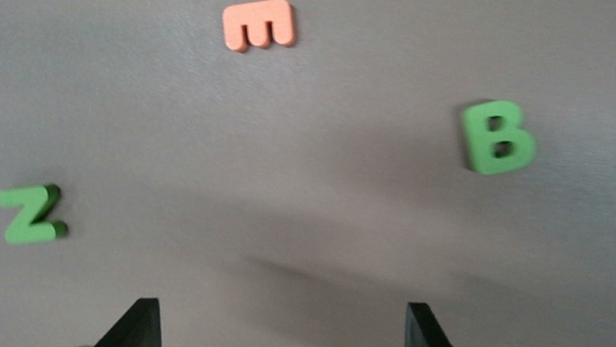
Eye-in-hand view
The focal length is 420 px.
end-effector offset to the small green letter located at 498,147: Right: 9.5 cm / up: 6.7 cm / forward: 3.0 cm.
